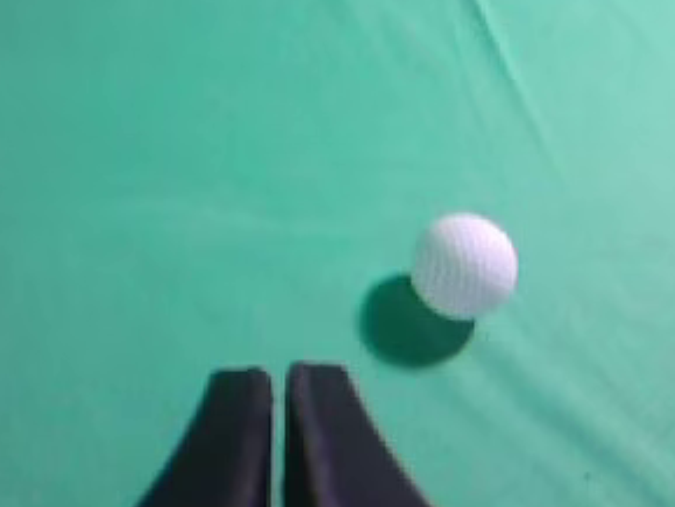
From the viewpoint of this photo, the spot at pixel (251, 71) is 0.519 m away.
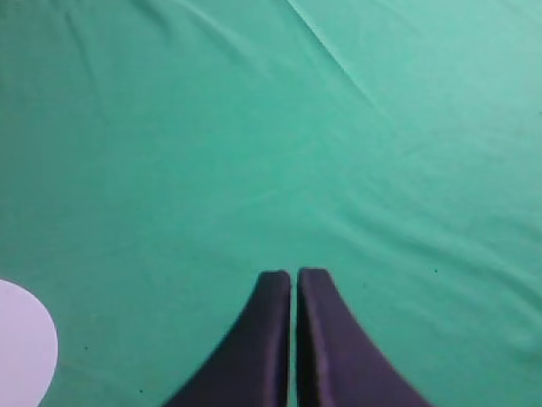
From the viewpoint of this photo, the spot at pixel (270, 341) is 0.090 m away.
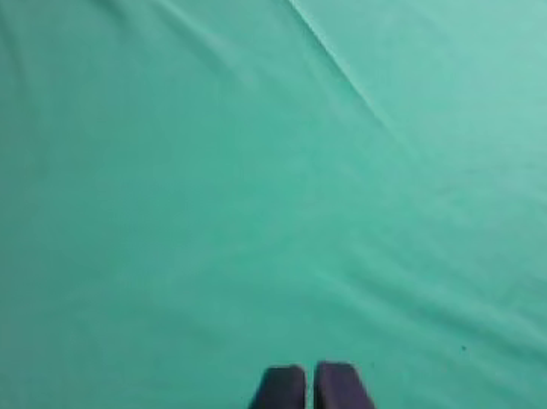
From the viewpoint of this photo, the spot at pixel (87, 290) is 0.418 m away.
